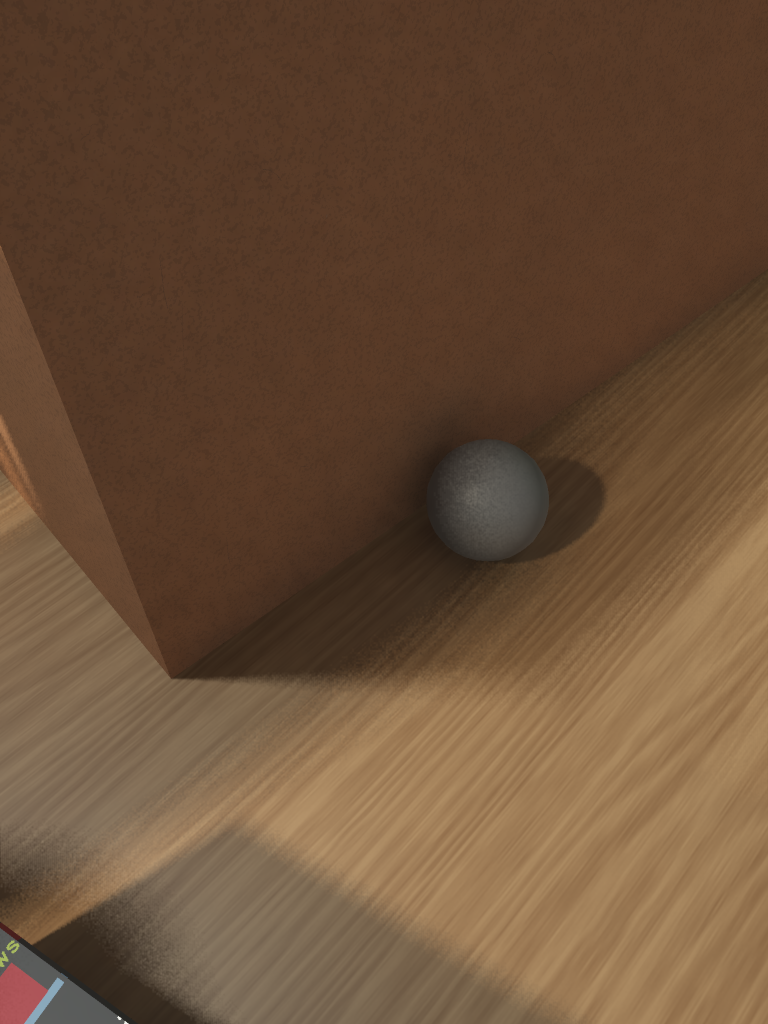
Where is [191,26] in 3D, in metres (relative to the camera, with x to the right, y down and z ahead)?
(-0.034, -0.085, 0.150)

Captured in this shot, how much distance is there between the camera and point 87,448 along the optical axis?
0.188m

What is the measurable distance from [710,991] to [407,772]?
0.090 m

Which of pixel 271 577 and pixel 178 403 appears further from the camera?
pixel 271 577

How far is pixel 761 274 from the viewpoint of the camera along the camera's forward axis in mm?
397

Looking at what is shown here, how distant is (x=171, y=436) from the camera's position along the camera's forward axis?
0.203 m

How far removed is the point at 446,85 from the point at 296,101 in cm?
4.4

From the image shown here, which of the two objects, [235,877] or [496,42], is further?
[235,877]

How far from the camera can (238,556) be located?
0.248 m

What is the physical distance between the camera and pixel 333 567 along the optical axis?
288mm

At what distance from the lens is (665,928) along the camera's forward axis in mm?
212

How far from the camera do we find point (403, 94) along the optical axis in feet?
0.628

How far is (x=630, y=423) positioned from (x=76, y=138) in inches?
9.41

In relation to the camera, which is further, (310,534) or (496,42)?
(310,534)

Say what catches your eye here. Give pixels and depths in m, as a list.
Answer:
- ball (487, 500): 0.260 m

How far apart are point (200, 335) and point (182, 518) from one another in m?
0.053

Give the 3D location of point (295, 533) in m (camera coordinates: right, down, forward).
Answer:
(-0.027, 0.007, 0.261)

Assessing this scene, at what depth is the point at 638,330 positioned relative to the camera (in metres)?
0.343
